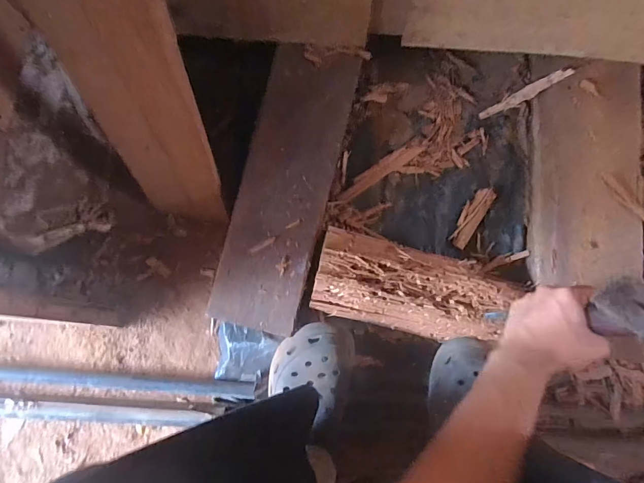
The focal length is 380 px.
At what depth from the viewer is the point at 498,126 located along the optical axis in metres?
0.566

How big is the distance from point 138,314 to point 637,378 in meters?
0.719

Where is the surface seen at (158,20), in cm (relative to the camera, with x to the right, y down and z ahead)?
(-13.1, -17.8, 30.8)

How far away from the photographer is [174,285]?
23.79 inches

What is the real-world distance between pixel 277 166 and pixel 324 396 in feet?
0.979

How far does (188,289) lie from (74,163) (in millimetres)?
262

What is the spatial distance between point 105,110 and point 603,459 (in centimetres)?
76.1

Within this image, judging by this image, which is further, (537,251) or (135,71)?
(537,251)

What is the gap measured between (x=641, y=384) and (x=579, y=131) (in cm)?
35.0

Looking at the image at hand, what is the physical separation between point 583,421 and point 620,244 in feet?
0.810

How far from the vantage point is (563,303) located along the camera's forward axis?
1.207 feet

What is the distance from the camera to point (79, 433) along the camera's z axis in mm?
588

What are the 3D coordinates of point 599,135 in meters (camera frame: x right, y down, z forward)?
(0.363, -0.138, 0.501)

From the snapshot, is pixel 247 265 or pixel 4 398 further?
pixel 4 398

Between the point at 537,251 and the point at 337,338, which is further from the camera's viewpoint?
the point at 537,251

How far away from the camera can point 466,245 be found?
564 mm

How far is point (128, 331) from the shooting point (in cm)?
59.6

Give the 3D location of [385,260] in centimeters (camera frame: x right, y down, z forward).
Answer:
(8.1, 2.4, 49.1)

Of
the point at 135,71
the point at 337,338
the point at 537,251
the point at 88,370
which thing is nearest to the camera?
the point at 135,71

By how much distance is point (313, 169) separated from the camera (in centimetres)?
50.4

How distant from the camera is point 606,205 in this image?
19.31 inches

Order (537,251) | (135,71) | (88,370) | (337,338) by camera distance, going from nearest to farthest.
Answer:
(135,71), (337,338), (537,251), (88,370)

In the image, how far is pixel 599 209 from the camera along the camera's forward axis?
0.491m
